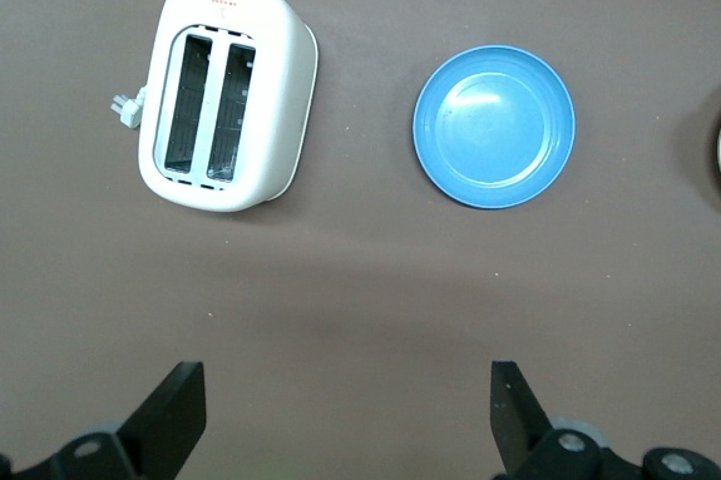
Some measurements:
For the blue plate, the width is 7.7 in.
